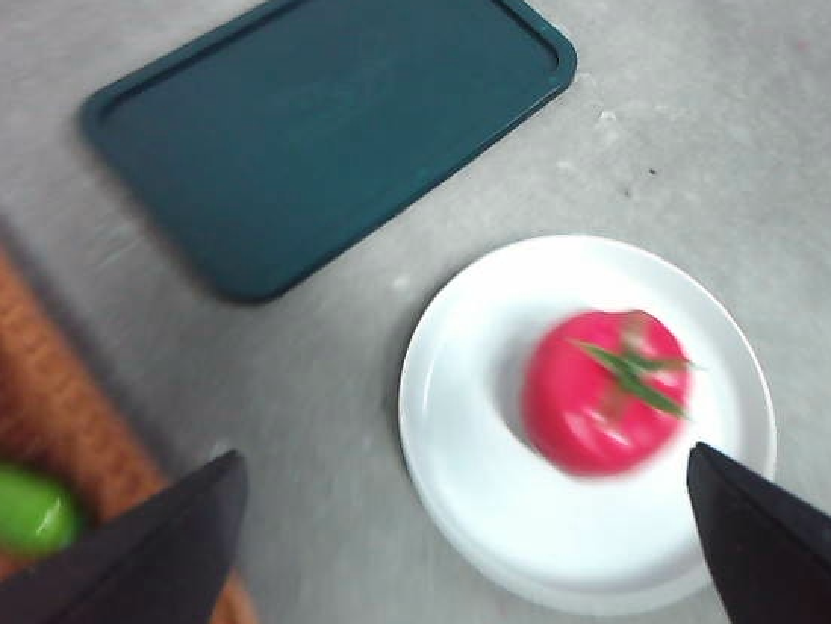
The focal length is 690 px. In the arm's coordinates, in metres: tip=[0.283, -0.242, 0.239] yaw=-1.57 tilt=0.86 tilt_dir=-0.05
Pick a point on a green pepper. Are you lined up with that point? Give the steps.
Green pepper: at (26, 512)
Where the gripper would land if it went straight down: (446, 593)
Error right in the image ≈ -0.167 m
Error up in the image ≈ 0.024 m
Image right, in the arm's axes = (cos(yaw), sin(yaw)) = (cos(-1.57), sin(-1.57)) = (0.001, -1.000)
Image up, in the arm's axes = (-sin(yaw), cos(yaw)) = (1.000, 0.001)
Move = error right × image right + error up × image up = -0.167 × (0.001, -1.000) + 0.024 × (1.000, 0.001) = (0.024, 0.167) m
Target = tip + move = (0.283, -0.242) + (0.024, 0.167) = (0.307, -0.075) m
Distance to move = √(0.024² + 0.167²) = 0.169 m
Lined up (within 0.02 m)? 0.169 ≥ 0.02, so no
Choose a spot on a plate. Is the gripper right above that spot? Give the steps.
Plate: at (607, 546)
Where the gripper would land if it went straight down: (446, 593)
Error right in the image ≈ 0.076 m
Error up in the image ≈ 0.021 m
Image right, in the arm's axes = (cos(yaw), sin(yaw)) = (cos(-1.57), sin(-1.57)) = (0.001, -1.000)
Image up, in the arm's axes = (-sin(yaw), cos(yaw)) = (1.000, 0.001)
Move = error right × image right + error up × image up = 0.076 × (0.001, -1.000) + 0.021 × (1.000, 0.001) = (0.021, -0.076) m
Target = tip + move = (0.283, -0.242) + (0.021, -0.076) = (0.304, -0.318) m
Distance to move = √(0.021² + (-0.076)²) = 0.079 m
Lined up (within 0.02 m)? 0.079 ≥ 0.02, so no
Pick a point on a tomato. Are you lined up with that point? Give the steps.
Tomato: at (607, 374)
Where the gripper would land if it went straight down: (446, 593)
Error right in the image ≈ 0.067 m
Error up in the image ≈ 0.081 m
Image right, in the arm's axes = (cos(yaw), sin(yaw)) = (cos(-1.57), sin(-1.57)) = (0.001, -1.000)
Image up, in the arm's axes = (-sin(yaw), cos(yaw)) = (1.000, 0.001)
Move = error right × image right + error up × image up = 0.067 × (0.001, -1.000) + 0.081 × (1.000, 0.001) = (0.081, -0.067) m
Target = tip + move = (0.283, -0.242) + (0.081, -0.067) = (0.364, -0.309) m
Distance to move = √(0.081² + (-0.067)²) = 0.105 m
Lined up (within 0.02 m)? 0.105 ≥ 0.02, so no
